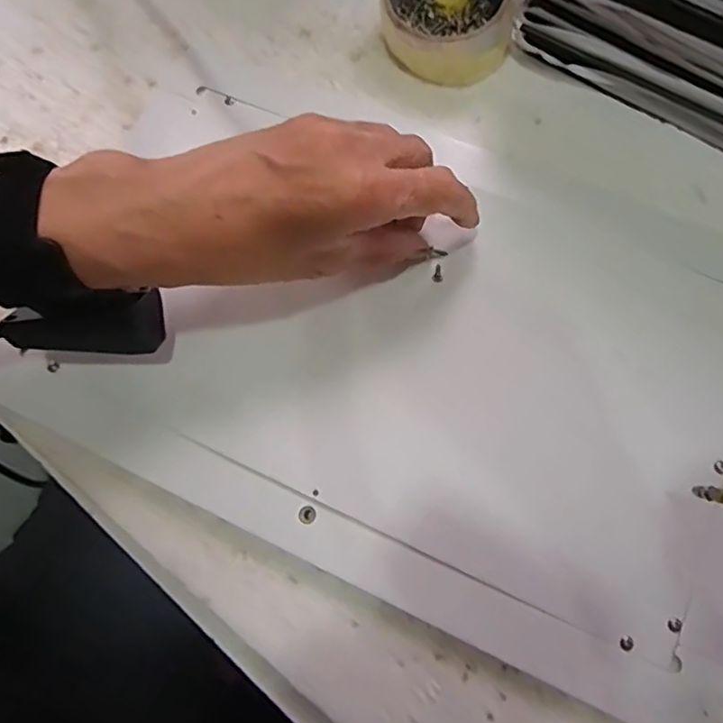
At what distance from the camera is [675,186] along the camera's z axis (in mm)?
345

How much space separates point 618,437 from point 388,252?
15.4 cm

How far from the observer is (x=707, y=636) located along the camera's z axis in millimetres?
263

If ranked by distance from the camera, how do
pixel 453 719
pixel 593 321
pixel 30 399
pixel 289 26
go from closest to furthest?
1. pixel 453 719
2. pixel 593 321
3. pixel 30 399
4. pixel 289 26

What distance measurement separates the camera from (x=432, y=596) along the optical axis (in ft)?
0.96

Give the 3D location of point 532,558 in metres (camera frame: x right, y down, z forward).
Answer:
(0.086, 0.098, 0.289)

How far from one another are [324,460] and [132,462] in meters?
0.11

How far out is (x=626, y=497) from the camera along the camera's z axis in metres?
0.29

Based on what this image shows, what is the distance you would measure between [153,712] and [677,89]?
1.748 feet

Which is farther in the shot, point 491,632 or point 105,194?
point 491,632

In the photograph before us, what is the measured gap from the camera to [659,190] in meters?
0.35

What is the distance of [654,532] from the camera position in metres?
0.28

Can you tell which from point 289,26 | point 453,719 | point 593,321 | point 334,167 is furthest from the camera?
point 289,26

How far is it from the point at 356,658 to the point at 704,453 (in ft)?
0.66

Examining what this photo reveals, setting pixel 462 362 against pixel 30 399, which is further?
pixel 30 399

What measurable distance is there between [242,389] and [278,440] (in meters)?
0.03

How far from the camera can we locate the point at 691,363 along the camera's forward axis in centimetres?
29.5

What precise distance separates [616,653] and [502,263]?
8.06 inches

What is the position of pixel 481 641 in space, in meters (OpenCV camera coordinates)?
(0.060, 0.138, 0.287)

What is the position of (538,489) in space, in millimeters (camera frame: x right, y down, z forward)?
(91, 66, 294)

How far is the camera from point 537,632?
0.28 meters

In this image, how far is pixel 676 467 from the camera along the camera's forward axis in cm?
28.5

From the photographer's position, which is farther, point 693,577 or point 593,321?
point 593,321
